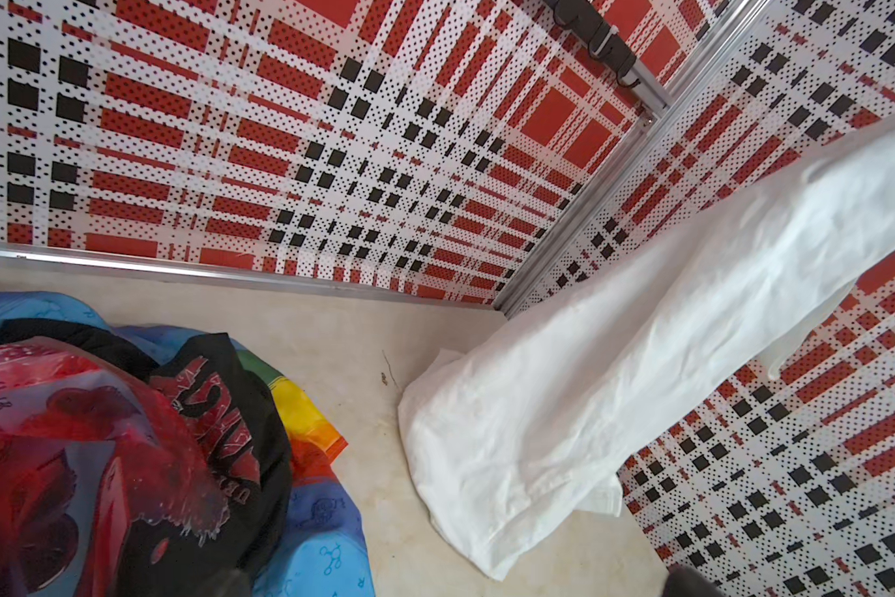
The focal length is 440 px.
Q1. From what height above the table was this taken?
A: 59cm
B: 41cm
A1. B

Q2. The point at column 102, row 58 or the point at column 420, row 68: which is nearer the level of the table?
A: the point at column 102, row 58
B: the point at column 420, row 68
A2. A

